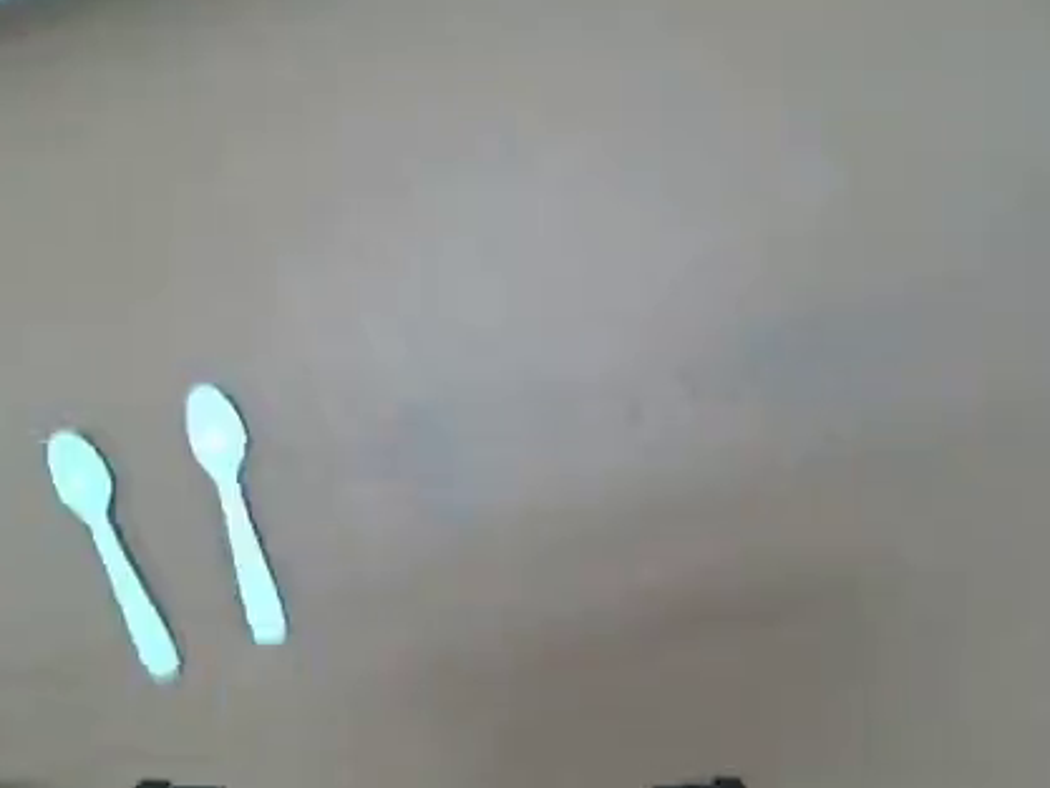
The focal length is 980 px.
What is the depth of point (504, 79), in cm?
54.8
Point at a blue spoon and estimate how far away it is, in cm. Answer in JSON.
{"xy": [235, 509], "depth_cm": 57.9}
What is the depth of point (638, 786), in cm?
58.5
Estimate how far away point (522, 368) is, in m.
0.564
